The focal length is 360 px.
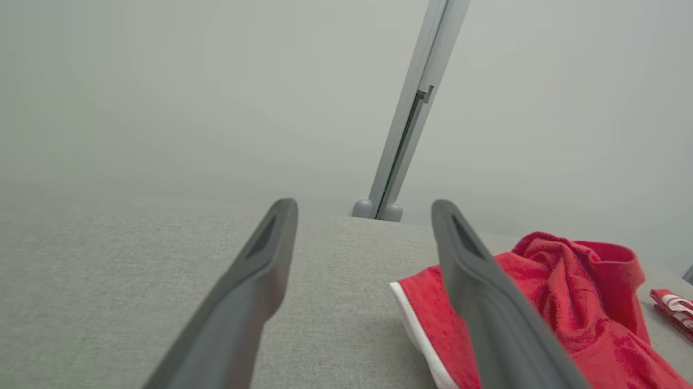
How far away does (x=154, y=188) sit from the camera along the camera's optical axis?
686 millimetres

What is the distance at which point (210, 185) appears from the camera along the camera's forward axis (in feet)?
2.29

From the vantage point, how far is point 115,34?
555 millimetres

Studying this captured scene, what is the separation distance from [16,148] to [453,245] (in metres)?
0.81

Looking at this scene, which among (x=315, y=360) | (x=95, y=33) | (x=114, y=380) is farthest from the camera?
(x=95, y=33)

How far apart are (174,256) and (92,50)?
0.45 meters

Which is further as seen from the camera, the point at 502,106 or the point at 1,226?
the point at 502,106

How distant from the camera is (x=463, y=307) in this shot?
8.0cm

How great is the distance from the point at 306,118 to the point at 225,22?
0.20 meters

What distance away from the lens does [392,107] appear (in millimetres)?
660

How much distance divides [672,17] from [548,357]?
35.81 inches

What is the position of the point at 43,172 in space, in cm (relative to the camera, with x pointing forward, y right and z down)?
(65.2, -53.5, -3.9)

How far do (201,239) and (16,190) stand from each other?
0.635 ft

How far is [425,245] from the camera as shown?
41.6cm

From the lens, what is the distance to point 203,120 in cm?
63.6

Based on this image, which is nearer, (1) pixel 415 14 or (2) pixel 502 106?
(1) pixel 415 14

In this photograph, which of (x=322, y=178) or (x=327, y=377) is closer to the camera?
(x=327, y=377)

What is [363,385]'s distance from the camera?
23.5 cm

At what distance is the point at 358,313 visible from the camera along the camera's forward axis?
0.29m

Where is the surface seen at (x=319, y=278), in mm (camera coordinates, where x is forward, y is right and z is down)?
(320, -23, 76)

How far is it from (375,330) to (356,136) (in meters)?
0.46

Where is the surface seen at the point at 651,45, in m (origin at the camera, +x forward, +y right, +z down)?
(0.643, 0.616, -0.302)

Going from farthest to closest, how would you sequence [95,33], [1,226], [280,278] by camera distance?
[95,33] > [1,226] > [280,278]
